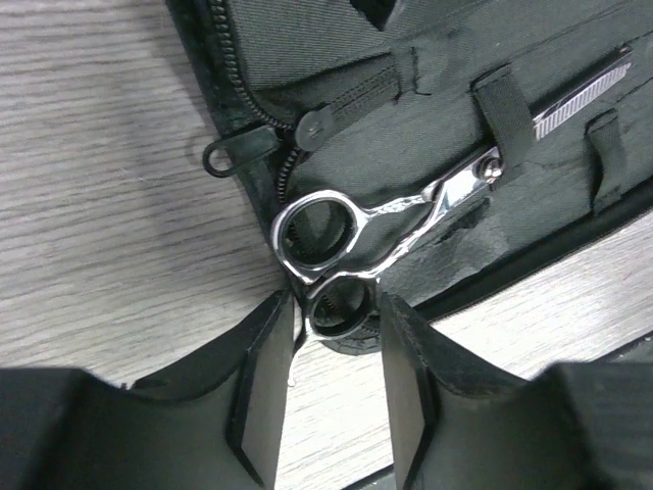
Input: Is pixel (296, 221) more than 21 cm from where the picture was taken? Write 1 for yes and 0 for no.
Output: 0
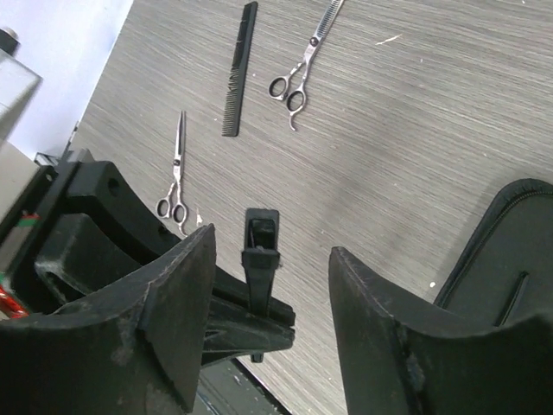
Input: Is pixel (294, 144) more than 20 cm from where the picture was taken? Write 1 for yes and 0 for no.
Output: 1
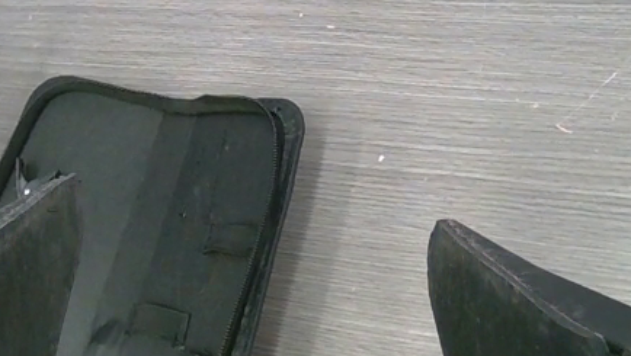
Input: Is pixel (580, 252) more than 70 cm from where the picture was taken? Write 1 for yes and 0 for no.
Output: 0
